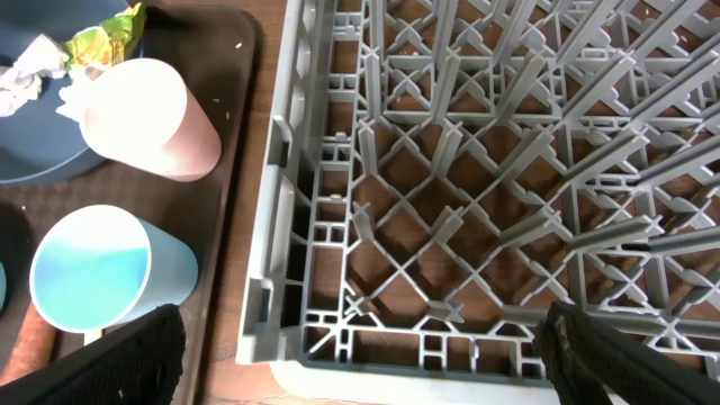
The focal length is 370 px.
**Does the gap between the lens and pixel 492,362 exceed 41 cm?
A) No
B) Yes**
A

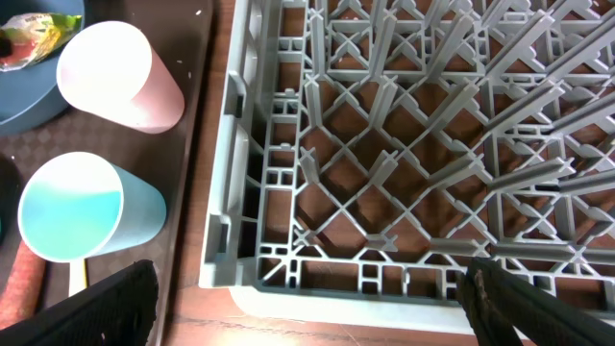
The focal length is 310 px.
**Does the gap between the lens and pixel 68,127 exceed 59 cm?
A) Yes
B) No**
B

